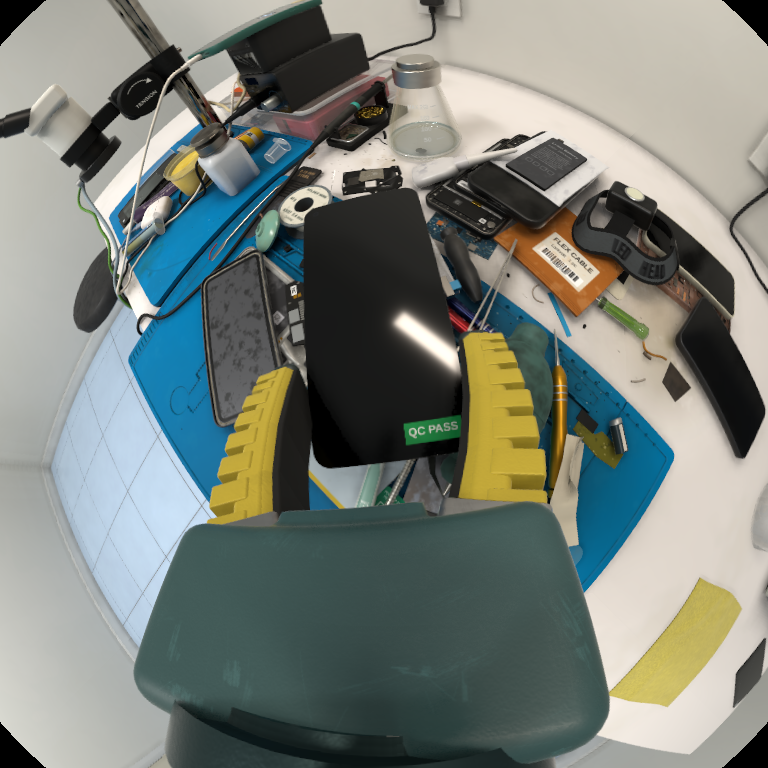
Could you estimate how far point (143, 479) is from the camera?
3.635 feet

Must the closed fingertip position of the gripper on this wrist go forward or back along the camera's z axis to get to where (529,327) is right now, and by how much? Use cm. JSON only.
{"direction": "forward", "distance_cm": 3.5}

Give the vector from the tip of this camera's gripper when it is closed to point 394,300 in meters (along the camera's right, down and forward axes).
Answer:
(0.007, -0.039, 0.008)

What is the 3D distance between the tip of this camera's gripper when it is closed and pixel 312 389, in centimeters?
3.4

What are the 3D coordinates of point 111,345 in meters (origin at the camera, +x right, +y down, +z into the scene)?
(-1.640, -0.232, 1.336)

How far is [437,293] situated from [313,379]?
2.91 inches

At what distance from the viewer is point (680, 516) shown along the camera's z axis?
0.16 m

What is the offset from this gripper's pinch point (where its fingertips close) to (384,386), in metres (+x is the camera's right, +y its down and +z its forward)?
(0.002, 0.004, 0.000)

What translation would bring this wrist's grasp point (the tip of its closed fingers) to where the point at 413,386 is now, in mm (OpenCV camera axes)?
(15, 4, -2)

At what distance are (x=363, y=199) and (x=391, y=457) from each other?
15.2cm

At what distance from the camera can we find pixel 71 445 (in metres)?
1.28

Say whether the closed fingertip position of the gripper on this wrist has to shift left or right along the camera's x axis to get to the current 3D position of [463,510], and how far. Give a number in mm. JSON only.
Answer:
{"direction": "right", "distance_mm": 17}

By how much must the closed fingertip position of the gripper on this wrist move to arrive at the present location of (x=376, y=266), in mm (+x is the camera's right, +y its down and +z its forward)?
(-3, -60, 14)

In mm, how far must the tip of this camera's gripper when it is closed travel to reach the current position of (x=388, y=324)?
27

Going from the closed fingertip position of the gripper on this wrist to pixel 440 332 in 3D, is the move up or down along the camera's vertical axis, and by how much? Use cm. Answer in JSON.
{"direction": "up", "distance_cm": 2.2}

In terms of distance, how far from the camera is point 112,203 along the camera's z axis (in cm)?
42.4

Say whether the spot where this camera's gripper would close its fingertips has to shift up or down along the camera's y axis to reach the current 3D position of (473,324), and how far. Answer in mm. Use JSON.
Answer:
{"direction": "up", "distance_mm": 42}

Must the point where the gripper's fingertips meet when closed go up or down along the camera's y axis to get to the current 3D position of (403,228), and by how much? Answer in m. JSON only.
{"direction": "up", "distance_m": 0.085}

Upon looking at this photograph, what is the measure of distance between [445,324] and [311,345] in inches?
2.62

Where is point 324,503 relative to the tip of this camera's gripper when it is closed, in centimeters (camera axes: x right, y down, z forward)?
(-4.3, 9.2, 7.6)
